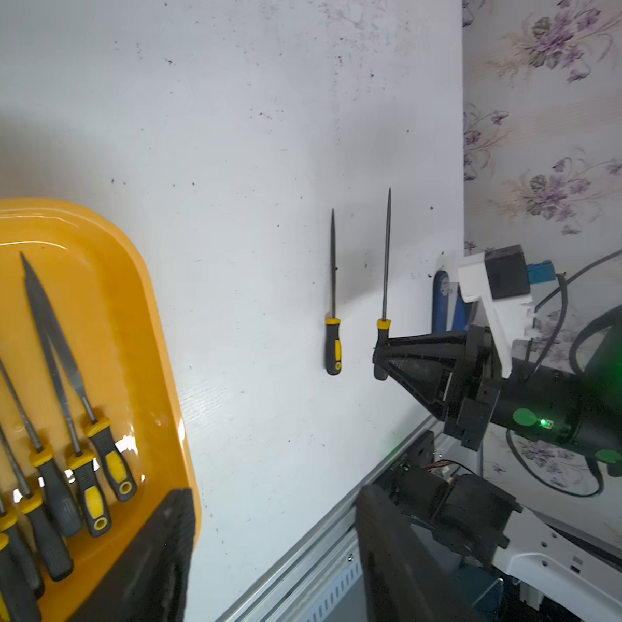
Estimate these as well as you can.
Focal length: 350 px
How far is the blade at (37, 294) laterally from where the fingertips are (inches)? Round it. Just the number. Positive means right.
-6
What's the distance from my viewpoint to the blade at (37, 294) (inches)? Round it. Just the number.
9
